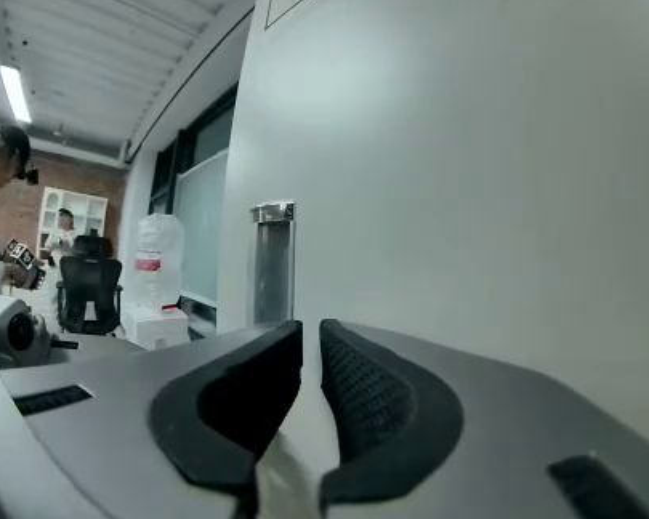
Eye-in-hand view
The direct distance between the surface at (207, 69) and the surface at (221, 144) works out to 26.8 inches.
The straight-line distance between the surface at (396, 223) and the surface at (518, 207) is 1.8 inches.
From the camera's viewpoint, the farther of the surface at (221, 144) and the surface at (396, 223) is the surface at (221, 144).
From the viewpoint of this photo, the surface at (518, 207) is 2.8 inches away.
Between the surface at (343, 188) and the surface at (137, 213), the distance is 156.0 inches.
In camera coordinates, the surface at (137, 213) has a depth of 115.3 inches.
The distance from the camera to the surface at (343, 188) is 4.5 inches.
